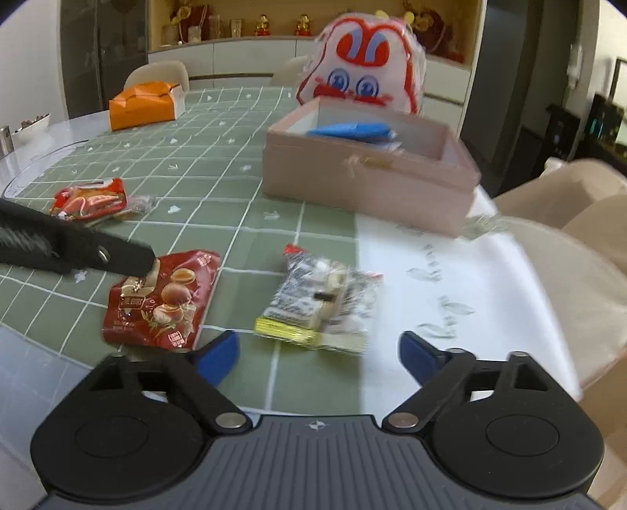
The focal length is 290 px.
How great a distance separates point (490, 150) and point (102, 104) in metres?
3.501

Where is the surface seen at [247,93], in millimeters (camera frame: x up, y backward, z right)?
(412, -607, -167)

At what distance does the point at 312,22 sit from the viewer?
1.187 metres

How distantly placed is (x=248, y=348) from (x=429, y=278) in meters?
0.143

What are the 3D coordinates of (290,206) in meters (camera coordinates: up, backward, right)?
(0.055, -0.274, -0.024)

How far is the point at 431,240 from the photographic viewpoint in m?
0.254

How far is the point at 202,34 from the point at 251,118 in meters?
1.326

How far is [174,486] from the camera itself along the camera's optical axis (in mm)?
34

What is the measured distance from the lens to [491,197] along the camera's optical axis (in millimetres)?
2109

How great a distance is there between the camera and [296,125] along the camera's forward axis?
320mm

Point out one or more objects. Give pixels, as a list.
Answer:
- clear nut packet [325,302]

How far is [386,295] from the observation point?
0.201 metres

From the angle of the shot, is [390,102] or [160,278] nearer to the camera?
[160,278]

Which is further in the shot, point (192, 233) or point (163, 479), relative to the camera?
point (192, 233)

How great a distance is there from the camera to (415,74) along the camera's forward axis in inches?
14.59

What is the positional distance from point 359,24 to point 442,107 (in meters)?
1.087

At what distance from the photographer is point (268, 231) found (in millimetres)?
241

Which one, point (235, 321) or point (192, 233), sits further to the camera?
point (192, 233)
